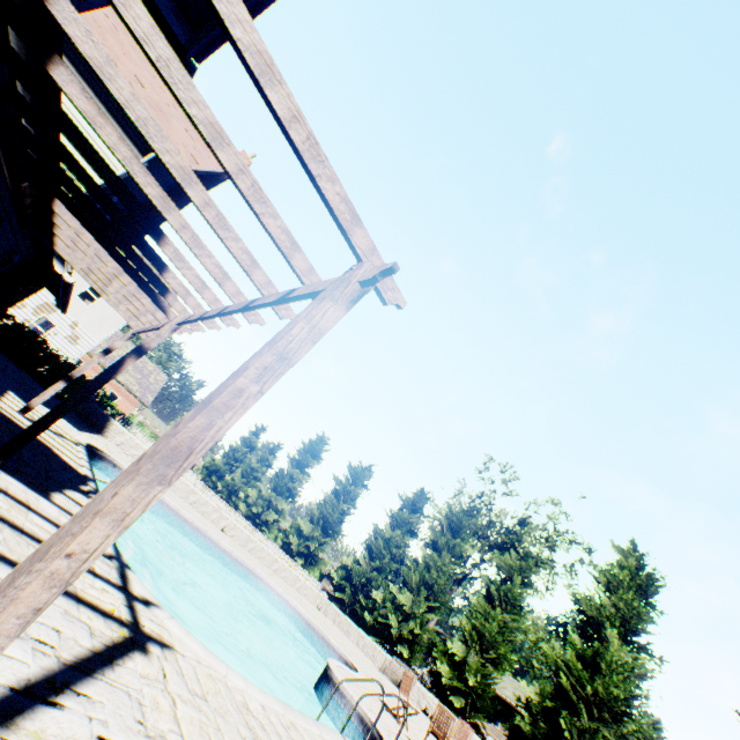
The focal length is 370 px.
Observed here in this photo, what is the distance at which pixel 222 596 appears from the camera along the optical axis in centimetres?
1680

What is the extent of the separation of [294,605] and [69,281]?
645 inches

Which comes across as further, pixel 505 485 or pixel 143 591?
pixel 505 485

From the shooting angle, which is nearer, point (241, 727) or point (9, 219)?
point (241, 727)

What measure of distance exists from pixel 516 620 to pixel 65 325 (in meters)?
33.1

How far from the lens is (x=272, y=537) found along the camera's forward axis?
55188mm

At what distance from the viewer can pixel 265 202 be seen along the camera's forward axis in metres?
2.82

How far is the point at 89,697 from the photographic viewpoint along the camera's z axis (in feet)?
8.30

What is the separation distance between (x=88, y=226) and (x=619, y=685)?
26.6 meters

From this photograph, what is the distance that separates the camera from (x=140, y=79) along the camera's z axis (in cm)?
1098

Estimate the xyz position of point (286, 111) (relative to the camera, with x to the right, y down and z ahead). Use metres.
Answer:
(-0.46, -1.43, 2.05)

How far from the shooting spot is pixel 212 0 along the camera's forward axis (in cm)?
179

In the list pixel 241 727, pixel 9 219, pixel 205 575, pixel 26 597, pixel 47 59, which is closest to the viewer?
pixel 26 597

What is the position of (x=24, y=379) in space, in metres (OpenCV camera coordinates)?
(-13.08, 0.37, 14.02)

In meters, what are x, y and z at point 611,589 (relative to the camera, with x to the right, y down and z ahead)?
(13.63, 12.39, 20.92)

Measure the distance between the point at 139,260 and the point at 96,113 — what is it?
8.55 ft

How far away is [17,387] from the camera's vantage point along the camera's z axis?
11266 mm

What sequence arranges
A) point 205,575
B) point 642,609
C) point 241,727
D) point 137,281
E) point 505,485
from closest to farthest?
point 241,727
point 137,281
point 205,575
point 642,609
point 505,485

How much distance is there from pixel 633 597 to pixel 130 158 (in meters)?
27.5

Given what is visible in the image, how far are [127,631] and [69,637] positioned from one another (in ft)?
2.91

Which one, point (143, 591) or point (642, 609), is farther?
point (642, 609)

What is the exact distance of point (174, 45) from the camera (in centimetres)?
523

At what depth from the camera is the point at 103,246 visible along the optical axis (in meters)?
6.05
